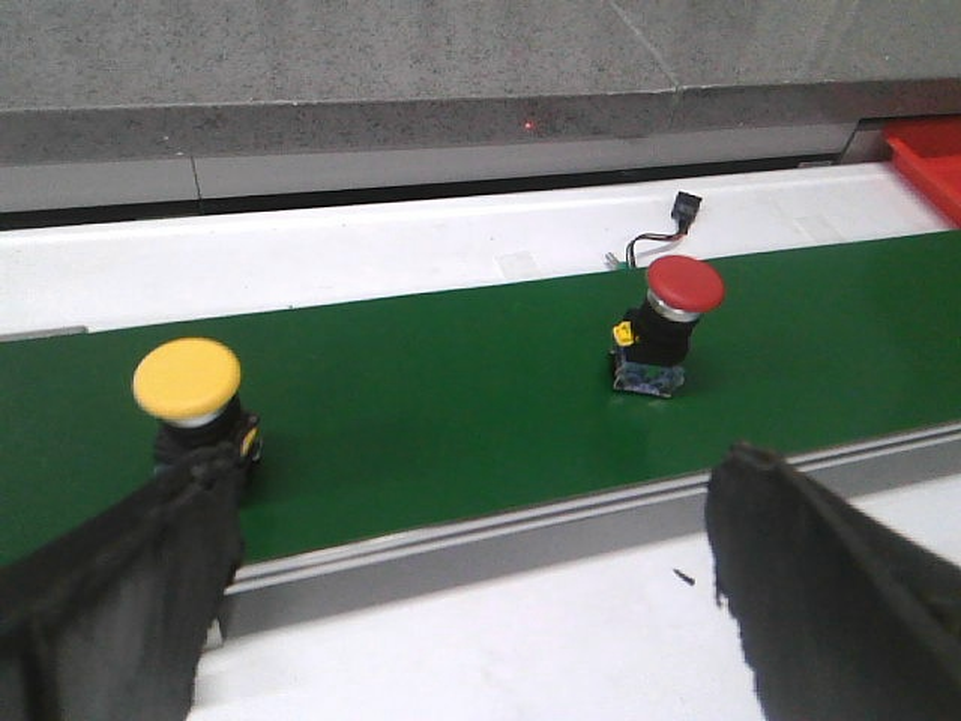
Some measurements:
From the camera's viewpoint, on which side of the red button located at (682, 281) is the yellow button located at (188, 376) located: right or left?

left

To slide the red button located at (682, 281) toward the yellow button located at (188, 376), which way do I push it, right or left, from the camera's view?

left

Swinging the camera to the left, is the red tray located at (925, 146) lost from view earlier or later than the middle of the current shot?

earlier

